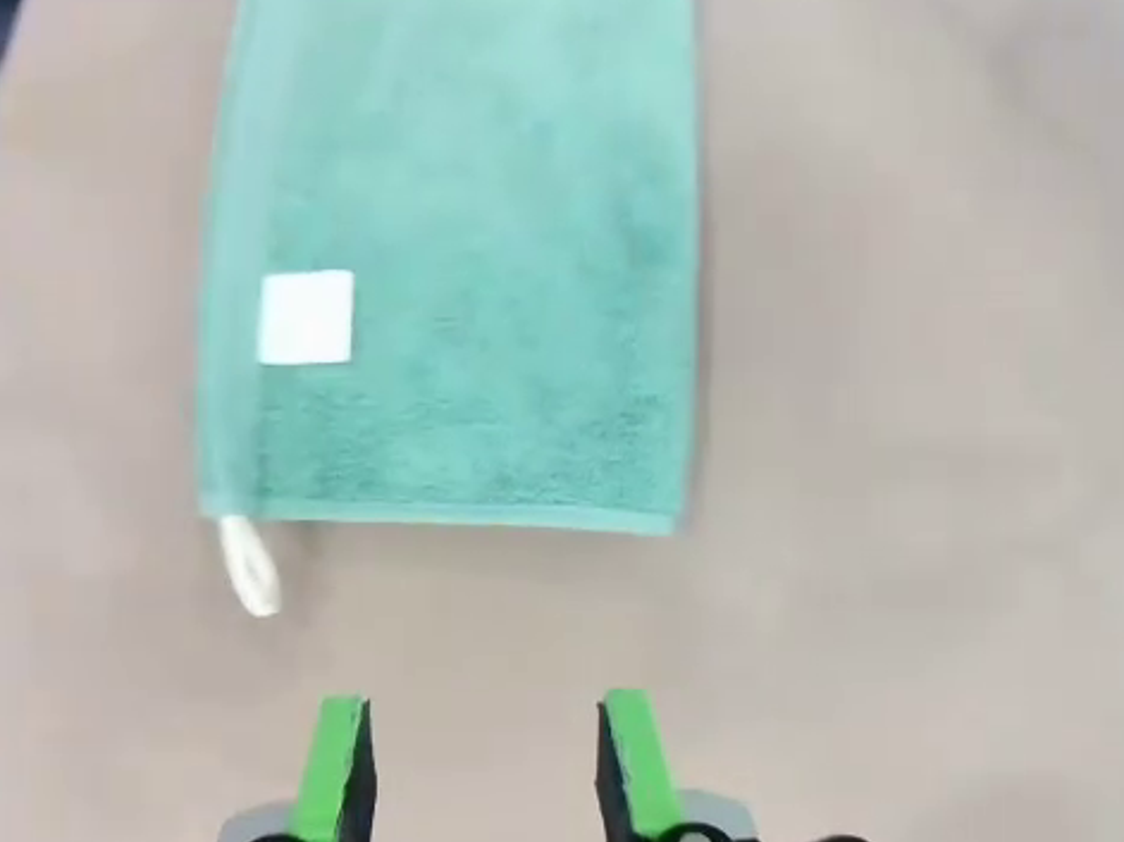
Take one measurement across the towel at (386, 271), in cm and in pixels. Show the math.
Real size ≈ 17.3 cm
Edges: (204, 271), (698, 271)
Size in pixels = 698 − 204 = 494 px
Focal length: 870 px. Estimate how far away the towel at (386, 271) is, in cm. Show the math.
Depth = focal length × real size / size in pixels = 870 × 17.3 / 494 = 30.5 cm
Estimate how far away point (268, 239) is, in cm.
28.9
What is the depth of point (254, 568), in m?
0.28
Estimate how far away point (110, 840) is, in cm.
28.5
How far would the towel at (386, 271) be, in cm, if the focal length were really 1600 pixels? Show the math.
Depth = focal length × real size / size in pixels = 1600 × 17.3 / 494 = 56.0 cm
